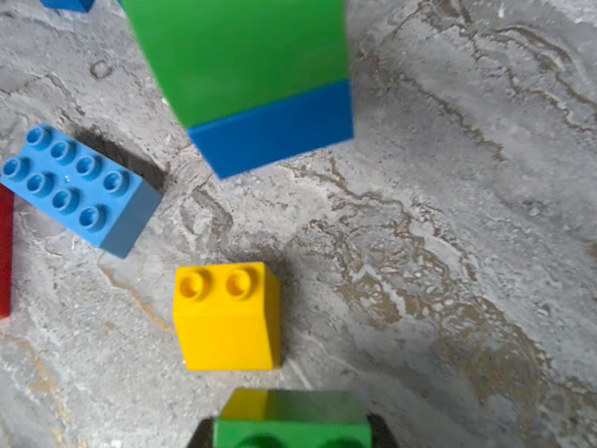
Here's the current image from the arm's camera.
Looking through the camera, which side of the small green brick at column 291, row 441 does the blue brick at column 100, row 200 not sit on, right or left?

right

To widen the gap between the small green brick at column 291, row 441 and the blue brick at column 100, row 200 by nudging only the blue brick at column 100, row 200, which side of the blue brick at column 100, row 200 do you touch, right or left, in the camera's view?

right

Is the claim 'the blue brick at column 100, row 200 is nearer the camera than the small green brick at column 291, row 441' false?

yes

Suppose both were swapped for identical balls at the same spots. Which ball would appear larger, the small green brick at column 291, row 441 or the blue brick at column 100, row 200?

the small green brick

